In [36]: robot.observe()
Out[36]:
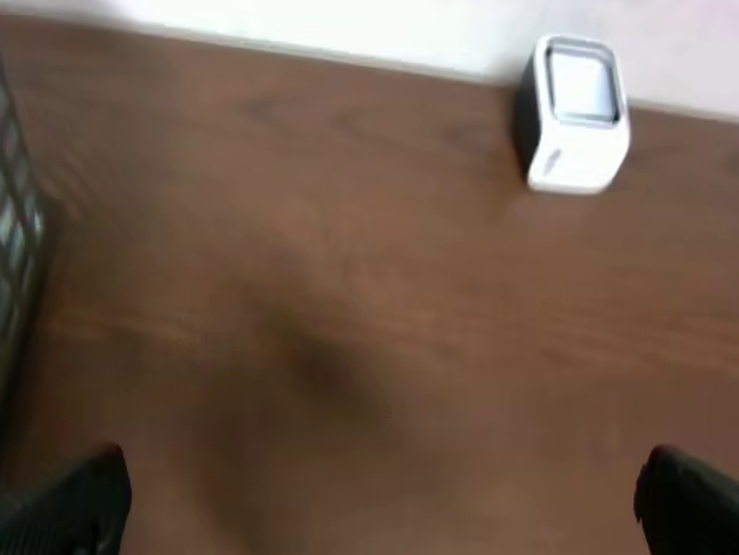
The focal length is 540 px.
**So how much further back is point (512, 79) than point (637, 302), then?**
0.14 m.

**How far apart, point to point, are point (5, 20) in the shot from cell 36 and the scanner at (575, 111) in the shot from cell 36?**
0.53 m.

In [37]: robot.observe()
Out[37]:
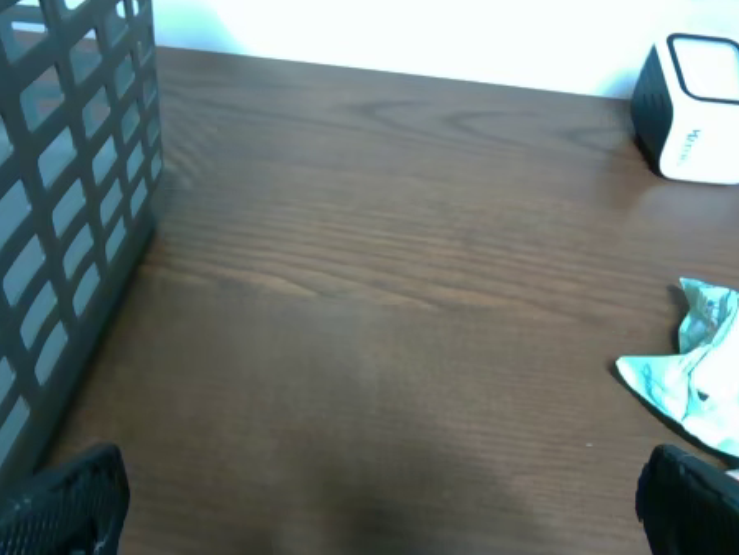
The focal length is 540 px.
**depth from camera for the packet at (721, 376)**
0.26 m.

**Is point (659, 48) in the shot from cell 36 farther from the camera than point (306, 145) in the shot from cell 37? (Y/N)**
Y.

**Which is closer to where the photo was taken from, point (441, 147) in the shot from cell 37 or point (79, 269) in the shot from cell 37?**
Point (79, 269) in the shot from cell 37.

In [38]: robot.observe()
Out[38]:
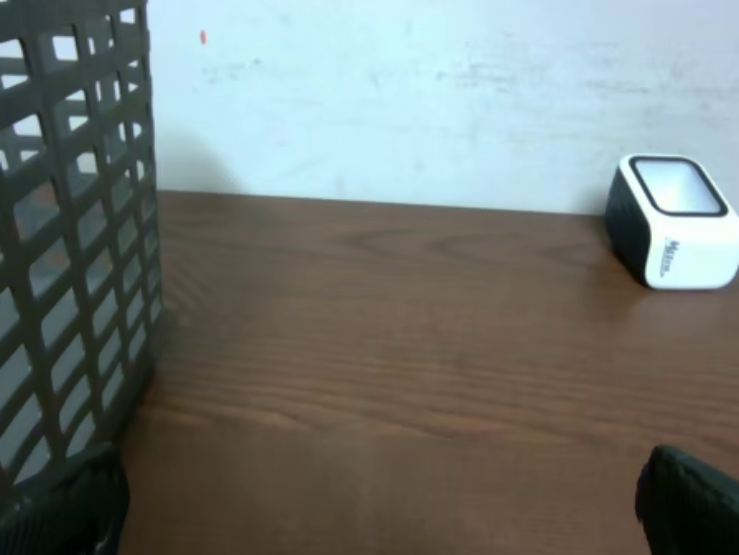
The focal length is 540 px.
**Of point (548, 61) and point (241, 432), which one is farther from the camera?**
Point (548, 61).

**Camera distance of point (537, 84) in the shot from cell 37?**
0.57 m.

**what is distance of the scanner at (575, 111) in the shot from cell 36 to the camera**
0.47 m.

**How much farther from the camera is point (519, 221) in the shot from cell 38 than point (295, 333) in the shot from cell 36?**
0.20 m.

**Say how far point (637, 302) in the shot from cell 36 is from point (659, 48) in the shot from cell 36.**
0.30 m.

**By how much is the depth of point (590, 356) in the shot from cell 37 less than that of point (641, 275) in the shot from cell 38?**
0.17 m.

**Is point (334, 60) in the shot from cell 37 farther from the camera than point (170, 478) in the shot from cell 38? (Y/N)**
Y.

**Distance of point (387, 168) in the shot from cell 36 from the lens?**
0.48 m.

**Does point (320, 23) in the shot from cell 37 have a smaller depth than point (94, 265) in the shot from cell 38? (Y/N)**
N.

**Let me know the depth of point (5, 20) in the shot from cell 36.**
0.50 m.

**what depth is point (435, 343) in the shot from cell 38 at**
0.39 m.

